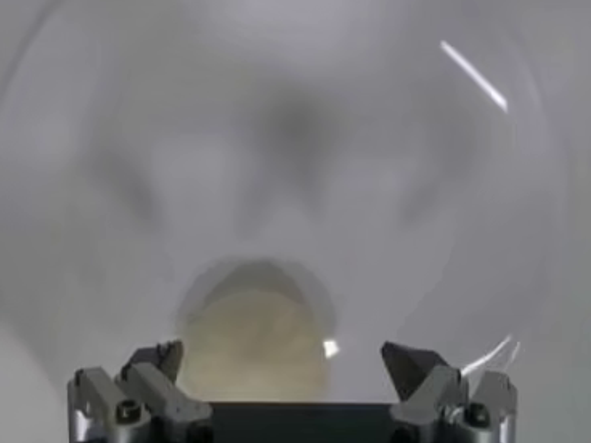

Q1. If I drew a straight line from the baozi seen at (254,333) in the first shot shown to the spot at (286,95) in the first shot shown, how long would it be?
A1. About 136 mm

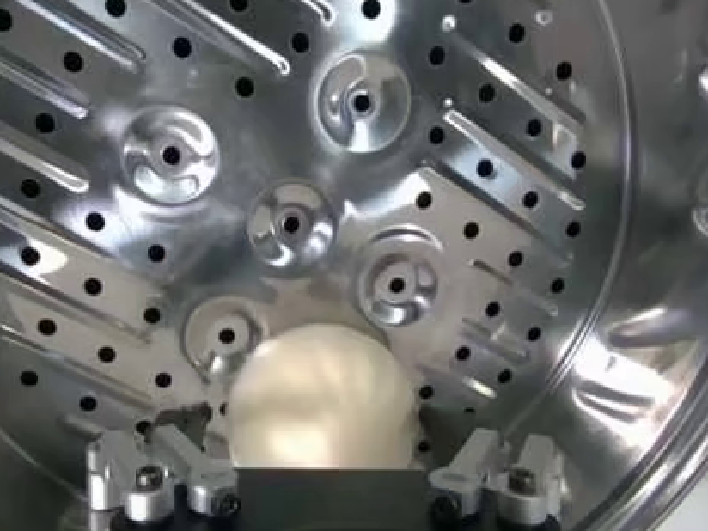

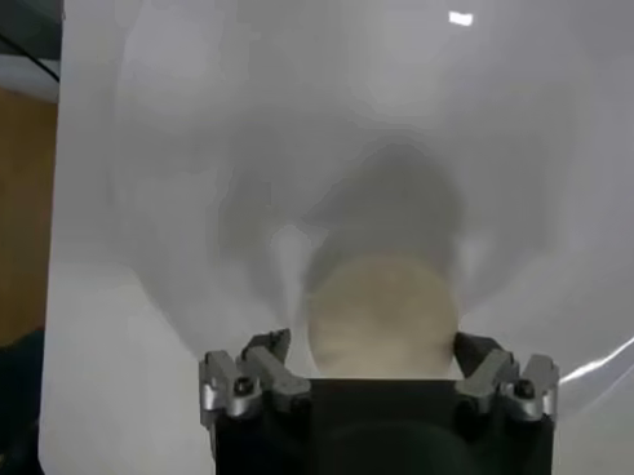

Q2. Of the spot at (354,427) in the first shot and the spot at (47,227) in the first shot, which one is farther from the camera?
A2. The spot at (47,227) in the first shot

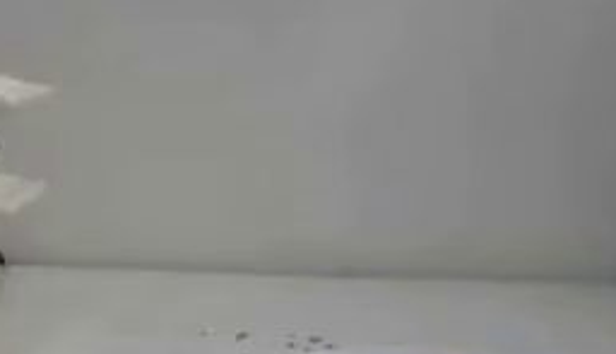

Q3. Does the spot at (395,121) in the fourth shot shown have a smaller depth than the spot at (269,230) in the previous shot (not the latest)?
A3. No

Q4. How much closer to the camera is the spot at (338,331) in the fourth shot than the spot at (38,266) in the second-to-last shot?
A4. 484 mm

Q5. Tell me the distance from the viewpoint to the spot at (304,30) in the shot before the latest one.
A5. About 228 mm

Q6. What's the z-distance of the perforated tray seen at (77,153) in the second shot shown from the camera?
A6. About 192 mm

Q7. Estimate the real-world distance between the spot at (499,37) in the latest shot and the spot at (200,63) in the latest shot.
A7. About 255 mm

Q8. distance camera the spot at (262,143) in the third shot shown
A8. About 236 mm

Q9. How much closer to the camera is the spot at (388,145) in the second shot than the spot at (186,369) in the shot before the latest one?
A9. 36 mm

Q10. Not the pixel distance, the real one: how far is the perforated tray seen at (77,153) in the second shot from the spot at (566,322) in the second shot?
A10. About 205 mm

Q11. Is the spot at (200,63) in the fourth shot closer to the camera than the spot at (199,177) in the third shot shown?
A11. No

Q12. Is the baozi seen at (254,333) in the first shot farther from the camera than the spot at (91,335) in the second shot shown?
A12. Yes

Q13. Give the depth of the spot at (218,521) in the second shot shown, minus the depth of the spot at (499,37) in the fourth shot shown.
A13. -535 mm

